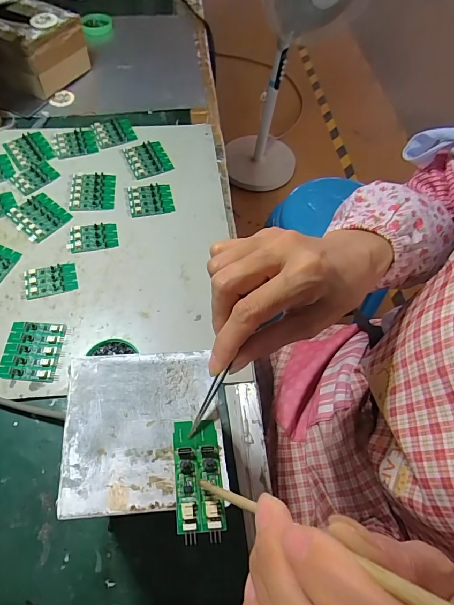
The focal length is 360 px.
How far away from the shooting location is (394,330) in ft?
1.037

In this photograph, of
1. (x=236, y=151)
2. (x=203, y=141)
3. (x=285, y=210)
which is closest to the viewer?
(x=203, y=141)

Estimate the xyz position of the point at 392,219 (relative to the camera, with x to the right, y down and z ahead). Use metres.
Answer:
(0.122, -0.061, 0.290)

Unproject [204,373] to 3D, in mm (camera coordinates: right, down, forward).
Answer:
(-17, 50, 247)

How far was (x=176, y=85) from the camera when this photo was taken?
26.64 inches

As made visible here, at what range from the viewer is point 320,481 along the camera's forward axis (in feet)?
1.446

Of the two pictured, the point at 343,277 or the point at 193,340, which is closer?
the point at 343,277

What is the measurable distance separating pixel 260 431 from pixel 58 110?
0.617m

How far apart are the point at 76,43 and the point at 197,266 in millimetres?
497

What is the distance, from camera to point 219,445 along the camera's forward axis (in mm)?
225

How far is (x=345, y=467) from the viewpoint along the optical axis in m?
0.411

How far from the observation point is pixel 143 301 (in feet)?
1.433

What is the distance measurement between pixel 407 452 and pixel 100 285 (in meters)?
0.362

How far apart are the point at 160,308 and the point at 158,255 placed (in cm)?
7.8

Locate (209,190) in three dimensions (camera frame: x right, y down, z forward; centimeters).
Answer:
(-3.0, -16.6, 54.8)

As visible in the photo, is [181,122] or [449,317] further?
[181,122]

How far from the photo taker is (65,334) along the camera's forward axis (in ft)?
1.313

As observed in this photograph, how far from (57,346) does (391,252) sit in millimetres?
343

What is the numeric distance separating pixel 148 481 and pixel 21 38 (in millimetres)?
692

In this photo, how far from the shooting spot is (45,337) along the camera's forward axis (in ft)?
1.290

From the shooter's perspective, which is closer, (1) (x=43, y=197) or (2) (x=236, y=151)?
(1) (x=43, y=197)

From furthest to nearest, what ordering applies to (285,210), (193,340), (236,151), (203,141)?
1. (236,151)
2. (285,210)
3. (203,141)
4. (193,340)

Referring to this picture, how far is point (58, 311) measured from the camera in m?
0.417
